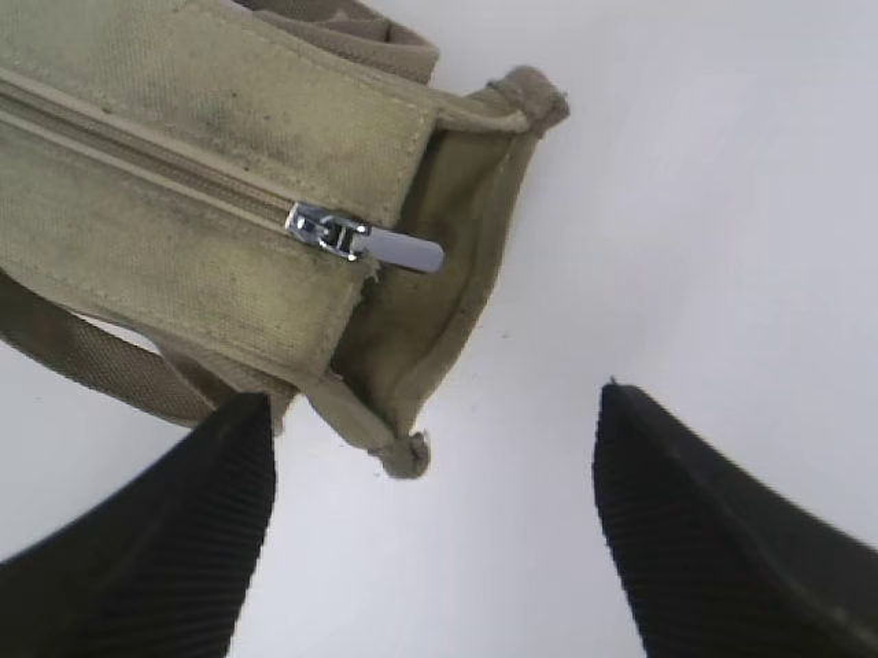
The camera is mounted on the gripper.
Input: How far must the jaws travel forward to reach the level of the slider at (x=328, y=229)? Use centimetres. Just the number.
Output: 7.4
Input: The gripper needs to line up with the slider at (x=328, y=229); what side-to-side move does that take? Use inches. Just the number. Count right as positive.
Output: -1.1
